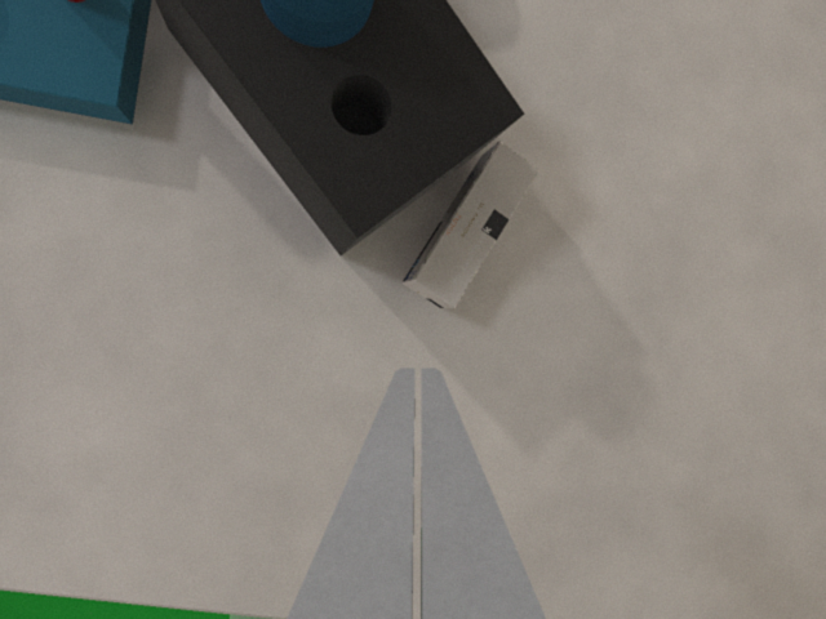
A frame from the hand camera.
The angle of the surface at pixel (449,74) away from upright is 90 degrees.
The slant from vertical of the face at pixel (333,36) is 0 degrees.
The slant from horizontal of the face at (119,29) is 0 degrees.
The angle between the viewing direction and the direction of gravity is 11 degrees.
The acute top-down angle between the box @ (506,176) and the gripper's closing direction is 58 degrees.
